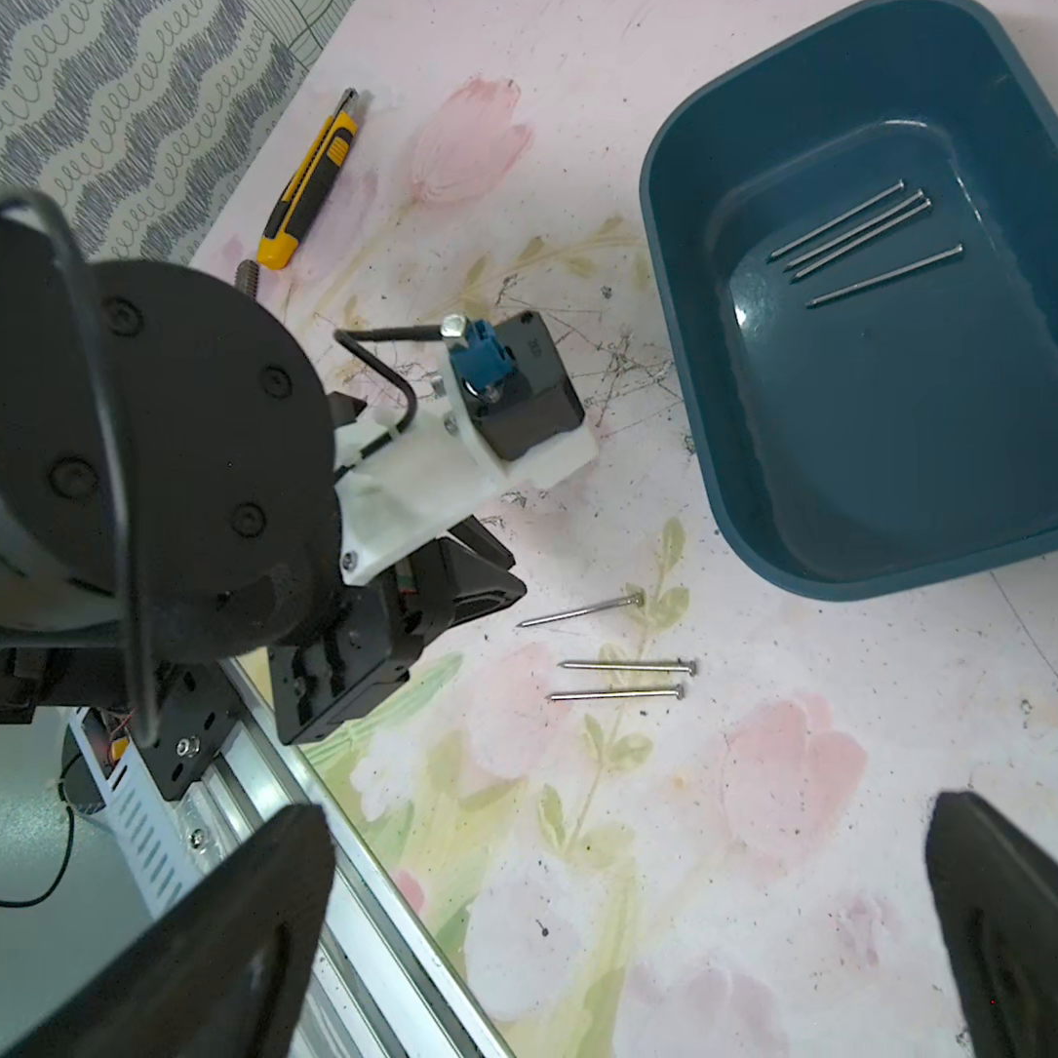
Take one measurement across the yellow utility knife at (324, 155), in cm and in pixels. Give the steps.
Actual size ≈ 16.1 cm
Opposite edges: (266, 267), (358, 92)
Apparent size = √((358 - 266)² + (267 - 92)²) = 198 px
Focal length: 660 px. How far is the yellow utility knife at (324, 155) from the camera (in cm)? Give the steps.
Distance = focal length · actual size / apparent size = 660 · 16.1 / 198 = 53.7 cm
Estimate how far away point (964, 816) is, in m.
0.087
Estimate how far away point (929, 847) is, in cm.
9.8
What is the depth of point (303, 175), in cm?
54.2
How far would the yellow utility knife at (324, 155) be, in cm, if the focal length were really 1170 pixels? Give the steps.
Distance = focal length · actual size / apparent size = 1170 · 16.1 / 198 = 95.1 cm
